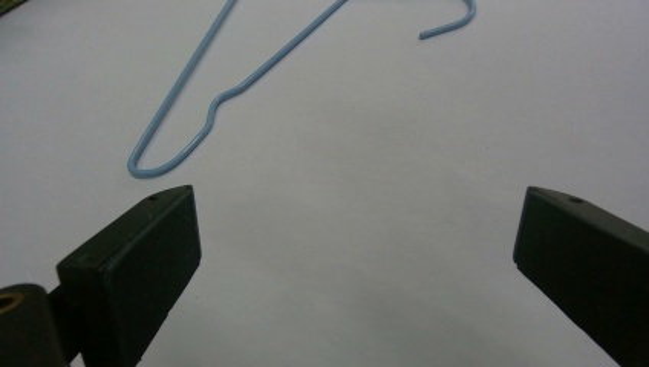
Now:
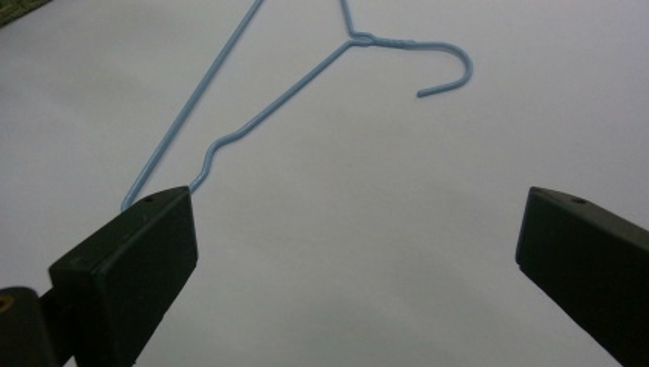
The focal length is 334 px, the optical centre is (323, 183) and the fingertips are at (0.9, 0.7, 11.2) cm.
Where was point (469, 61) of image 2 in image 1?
[471, 1]
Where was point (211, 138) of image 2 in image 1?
[214, 93]
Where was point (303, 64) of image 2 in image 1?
[303, 19]
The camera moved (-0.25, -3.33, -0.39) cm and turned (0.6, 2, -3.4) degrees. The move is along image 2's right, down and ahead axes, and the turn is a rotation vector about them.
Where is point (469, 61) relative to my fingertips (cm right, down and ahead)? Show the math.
Same point in image 1: (471, 1)
Lens distortion: small
Without the rotation = (471, 1) rotated by (-0.6, -2, 3.4) degrees = (467, 17)
Shift in y = 17 − 61 = -44 px
Pixels from centre = 17 − 183 = -166 px
Depth = (focal length × move down − pixels from centre × move ahead) / shift = (334 × (-3.33) − (-166) × (-0.39)) / (-44) = (-1112.22 − 64.74) / (-44) = -1176.96 / (-44) = 26.7 cm
Right of the camera = (x − centre x) × depth / focal length = (469 − 323) × 26.7 / 334 = 11.7 cm
Down from the camera = (y − centre y) × depth / focal length = (61 − 183) × 26.7 / 334 = -9.8 cm
From the fingertips = (right, down, depth) − fingertips = (11.7, -9.8, 26.7) − (0.9, 0.7, 11.2) = (10.8, -10.5, 15.5) cm
Between the fingers? no
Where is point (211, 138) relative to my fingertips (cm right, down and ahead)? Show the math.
Same point in image 1: (214, 93)
Lens distortion: small
Without the rotation = (214, 93) rotated by (-0.6, -2, 3.4) degrees = (207, 89)
Shift in y = 89 − 138 = -49 px
Pixels from centre = 89 − 183 = -94 px
Depth = (focal length × move down − pixels from centre × move ahead) / shift = (334 × (-3.33) − (-94) × (-0.39)) / (-49) = (-1112.22 − 36.66) / (-49) = -1148.88 / (-49) = 23.4 cm
Right of the camera = (x − centre x) × depth / focal length = (211 − 323) × 23.4 / 334 = -7.8 cm
Down from the camera = (y − centre y) × depth / focal length = (138 − 183) × 23.4 / 334 = -3.2 cm
From the fingertips = (right, down, depth) − fingertips = (-7.8, -3.2, 23.4) − (0.9, 0.7, 11.2) = (-8.7, -3.9, 12.2) cm
Between the fingers? no
